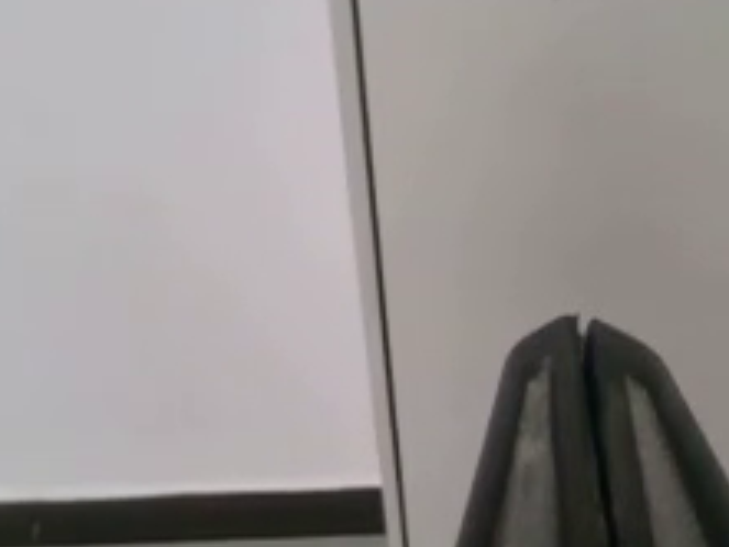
Q1. What is the direct line distance between the surface at (97, 153) and the surface at (176, 212) in m?
A1. approx. 0.068 m

Q2. How far from the camera would you say the surface at (176, 212) is in m?
A2. approx. 0.829 m

Q3. How far is the surface at (97, 153) from where the picture was taken in m?
A3. approx. 0.802 m

Q4. Give me the direct distance from the surface at (28, 169) to the surface at (173, 126). Use m.
A4. approx. 0.113 m

Q5. Of the surface at (8, 502) and the surface at (28, 169), which one is farther from the camera?
A5. the surface at (8, 502)

Q6. Find the distance between the surface at (189, 327) and the camera. Use m.
A6. approx. 0.903 m

Q7. Where along the depth axis is the surface at (282, 159), counting from the camera in m?
A7. approx. 0.799 m

Q8. distance camera the surface at (173, 126)
Use m.
A8. approx. 0.785 m

